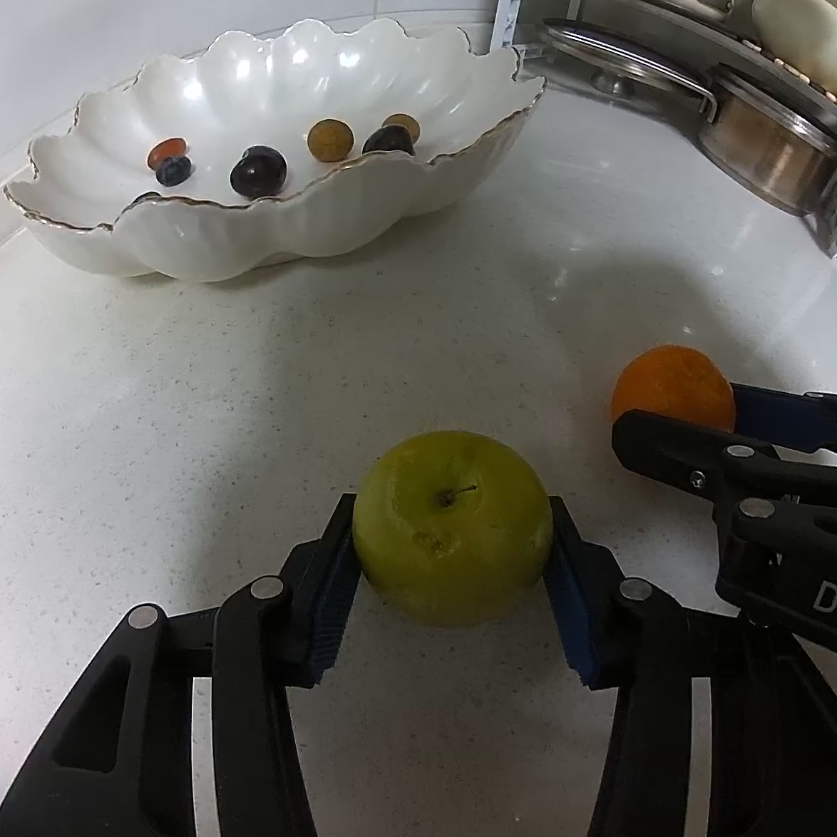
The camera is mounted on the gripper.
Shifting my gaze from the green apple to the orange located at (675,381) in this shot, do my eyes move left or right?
right
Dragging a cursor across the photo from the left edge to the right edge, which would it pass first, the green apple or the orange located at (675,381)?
the green apple
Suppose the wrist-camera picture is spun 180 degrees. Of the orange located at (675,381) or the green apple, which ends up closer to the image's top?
the green apple
